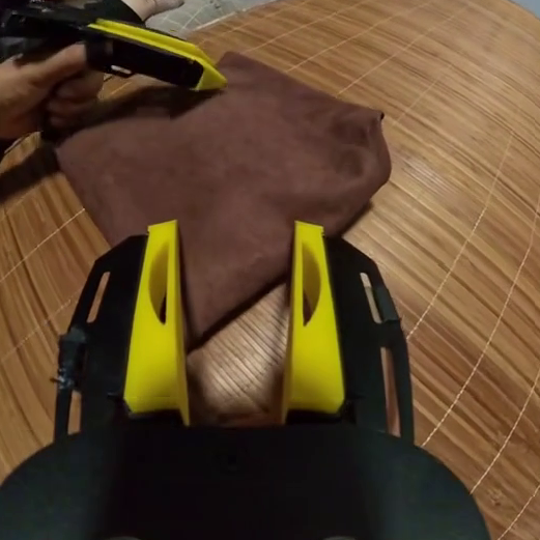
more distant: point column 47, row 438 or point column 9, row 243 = point column 9, row 243
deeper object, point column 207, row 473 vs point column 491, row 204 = point column 491, row 204
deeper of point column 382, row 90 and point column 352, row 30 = point column 352, row 30
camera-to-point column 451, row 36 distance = 416 millimetres
